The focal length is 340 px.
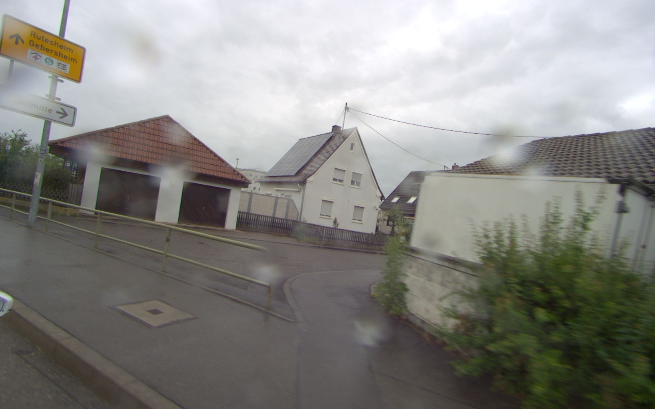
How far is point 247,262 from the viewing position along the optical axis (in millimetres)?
9050

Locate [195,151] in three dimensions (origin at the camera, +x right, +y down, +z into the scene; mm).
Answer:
(-6997, -3165, 17666)

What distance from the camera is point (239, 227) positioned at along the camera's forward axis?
22163 mm

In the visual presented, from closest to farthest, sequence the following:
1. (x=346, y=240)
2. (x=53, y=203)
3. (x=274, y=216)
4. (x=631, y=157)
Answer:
(x=631, y=157) → (x=53, y=203) → (x=346, y=240) → (x=274, y=216)

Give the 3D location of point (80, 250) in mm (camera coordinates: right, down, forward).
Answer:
(-4895, 688, 6637)

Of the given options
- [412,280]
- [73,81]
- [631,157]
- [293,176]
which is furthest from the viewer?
[293,176]

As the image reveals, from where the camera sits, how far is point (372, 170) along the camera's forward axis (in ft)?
92.3

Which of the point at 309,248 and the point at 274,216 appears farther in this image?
the point at 274,216

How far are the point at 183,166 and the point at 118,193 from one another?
311 centimetres

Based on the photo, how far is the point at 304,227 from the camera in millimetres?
21298

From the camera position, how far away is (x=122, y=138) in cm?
1575

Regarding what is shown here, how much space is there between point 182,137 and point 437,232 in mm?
15580

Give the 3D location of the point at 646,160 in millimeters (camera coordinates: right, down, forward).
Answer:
(5866, -958, 6226)

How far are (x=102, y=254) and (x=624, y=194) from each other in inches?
323

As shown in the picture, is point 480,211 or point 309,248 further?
point 309,248

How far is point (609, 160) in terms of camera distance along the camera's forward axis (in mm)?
6769

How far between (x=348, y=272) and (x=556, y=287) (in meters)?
7.45

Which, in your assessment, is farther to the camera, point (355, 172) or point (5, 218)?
point (355, 172)

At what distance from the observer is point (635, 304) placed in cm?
296

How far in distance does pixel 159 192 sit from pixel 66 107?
8.37m

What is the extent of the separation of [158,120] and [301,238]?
33.0 feet

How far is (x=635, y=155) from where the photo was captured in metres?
6.86

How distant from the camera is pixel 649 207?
422 centimetres
